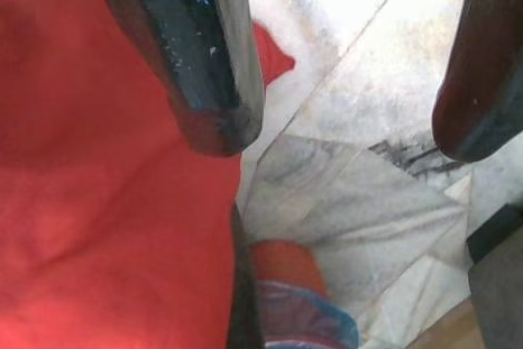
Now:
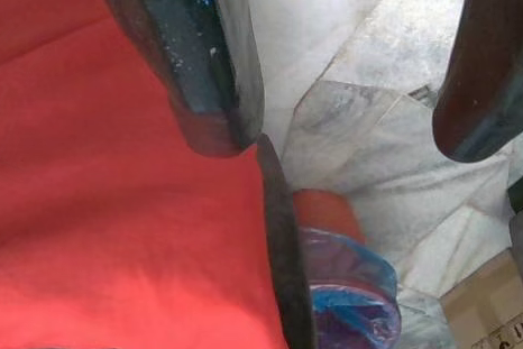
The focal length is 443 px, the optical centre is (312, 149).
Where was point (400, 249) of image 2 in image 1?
[364, 299]
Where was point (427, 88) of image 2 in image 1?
[386, 142]
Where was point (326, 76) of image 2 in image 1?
[288, 131]
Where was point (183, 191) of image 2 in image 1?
[131, 261]
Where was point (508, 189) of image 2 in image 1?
[467, 239]
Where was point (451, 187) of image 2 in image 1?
[412, 238]
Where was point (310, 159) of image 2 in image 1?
[273, 211]
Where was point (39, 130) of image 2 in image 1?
out of view
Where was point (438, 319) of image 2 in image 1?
out of view
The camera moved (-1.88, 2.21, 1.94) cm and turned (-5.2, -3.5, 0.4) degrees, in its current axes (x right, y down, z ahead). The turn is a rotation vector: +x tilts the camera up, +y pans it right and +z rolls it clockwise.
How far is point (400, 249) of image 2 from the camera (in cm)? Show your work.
Same point in image 1: (364, 299)
Lens distortion: small
Without the rotation = (364, 299) rotated by (5.2, 3.5, -0.4) degrees = (391, 256)
Disparity in x = 391 - 400 = -9 px, too small to triangulate
Estimated depth ≈ 101.2 cm
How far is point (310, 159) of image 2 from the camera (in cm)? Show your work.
Same point in image 1: (273, 211)
Lens distortion: small
Without the rotation = (273, 211) rotated by (5.2, 3.5, -0.4) degrees = (301, 170)
Disparity in y = 170 - 159 = 11 px
Pixels from centre = 170 - 149 = 21 px
Depth = (focal length * move down - pixels from centre * move ahead) / disparity = (443 * 2.21 - 21 * 1.94) / 11 = (979.03 - 40.74) / 11 = 938.29 / 11 = 85.3 cm
